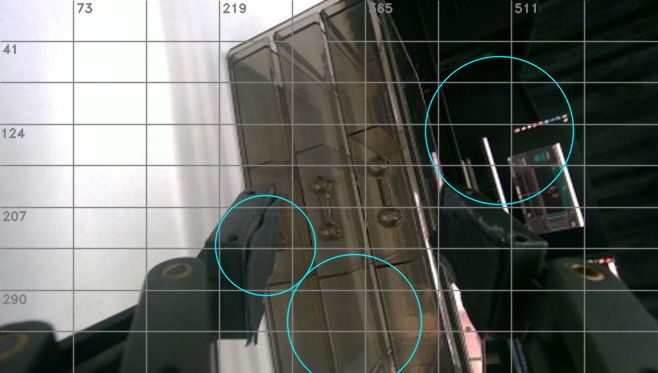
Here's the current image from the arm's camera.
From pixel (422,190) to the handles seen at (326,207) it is 5 cm.
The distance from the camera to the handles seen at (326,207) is 18 cm.
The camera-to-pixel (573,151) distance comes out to 155 cm.
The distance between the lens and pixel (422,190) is 16 cm.
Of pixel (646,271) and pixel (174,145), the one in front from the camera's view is pixel (174,145).
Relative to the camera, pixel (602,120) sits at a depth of 185 cm.
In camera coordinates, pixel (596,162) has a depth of 184 cm.
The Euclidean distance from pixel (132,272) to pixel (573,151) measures 188 cm.
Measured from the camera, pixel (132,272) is 13 cm away.
